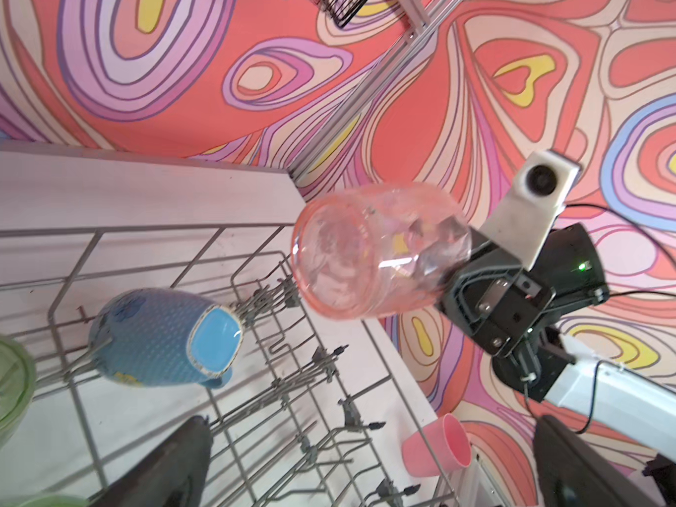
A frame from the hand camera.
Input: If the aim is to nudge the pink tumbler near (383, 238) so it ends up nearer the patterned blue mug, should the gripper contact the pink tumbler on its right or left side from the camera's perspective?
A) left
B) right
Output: B) right
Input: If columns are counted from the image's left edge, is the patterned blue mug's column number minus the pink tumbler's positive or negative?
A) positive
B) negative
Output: B) negative
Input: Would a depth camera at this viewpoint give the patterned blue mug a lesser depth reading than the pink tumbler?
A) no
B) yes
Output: A) no
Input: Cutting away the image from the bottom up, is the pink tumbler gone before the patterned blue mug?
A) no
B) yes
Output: A) no
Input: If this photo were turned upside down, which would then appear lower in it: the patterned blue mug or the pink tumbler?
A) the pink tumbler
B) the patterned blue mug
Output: A) the pink tumbler
